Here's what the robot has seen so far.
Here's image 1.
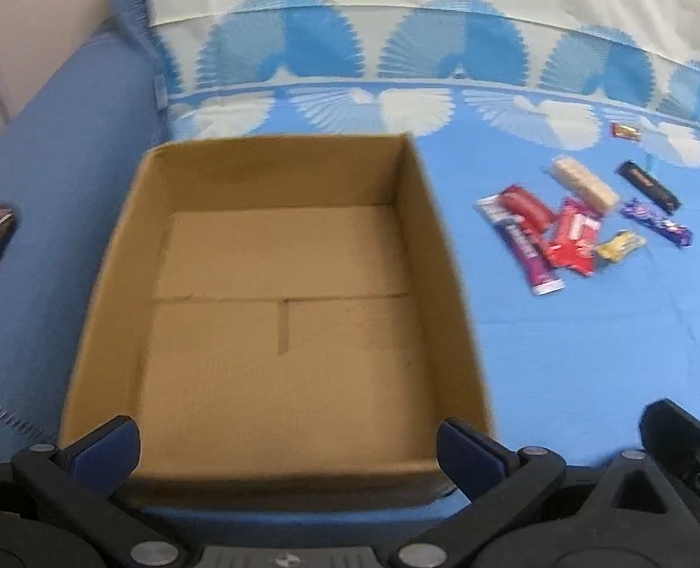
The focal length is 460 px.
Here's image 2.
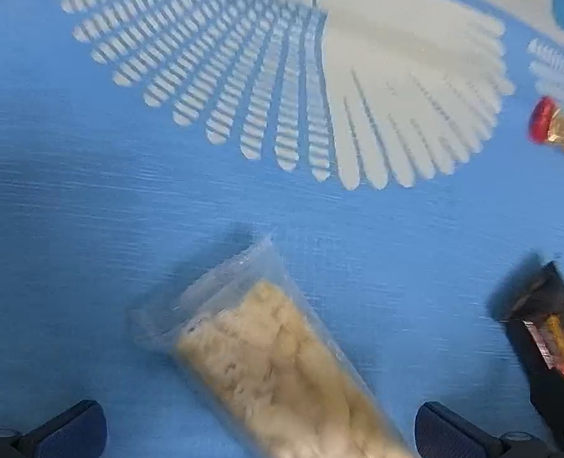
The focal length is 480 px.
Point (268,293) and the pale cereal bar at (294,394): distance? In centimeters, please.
About 3.2 centimetres, straight-line.
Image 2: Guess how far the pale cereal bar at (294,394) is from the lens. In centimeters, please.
It's about 13.8 centimetres away.
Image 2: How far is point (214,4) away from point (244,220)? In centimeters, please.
About 10.8 centimetres apart.
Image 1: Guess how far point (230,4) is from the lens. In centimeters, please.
Around 59.4 centimetres.
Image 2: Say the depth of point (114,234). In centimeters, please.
16.0 centimetres, roughly.
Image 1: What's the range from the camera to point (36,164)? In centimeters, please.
Looks like 38.7 centimetres.
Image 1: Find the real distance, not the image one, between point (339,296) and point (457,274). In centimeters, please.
Around 14.4 centimetres.
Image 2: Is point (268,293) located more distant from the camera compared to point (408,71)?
No
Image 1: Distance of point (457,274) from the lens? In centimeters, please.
Approximately 34.7 centimetres.
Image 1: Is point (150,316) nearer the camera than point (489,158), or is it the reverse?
Point (150,316), by the look of it.
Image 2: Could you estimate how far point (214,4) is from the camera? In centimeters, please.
I'd say 20.5 centimetres.
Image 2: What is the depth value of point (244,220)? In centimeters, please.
17.8 centimetres.
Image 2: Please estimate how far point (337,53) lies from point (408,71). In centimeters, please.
I'd say 4.0 centimetres.
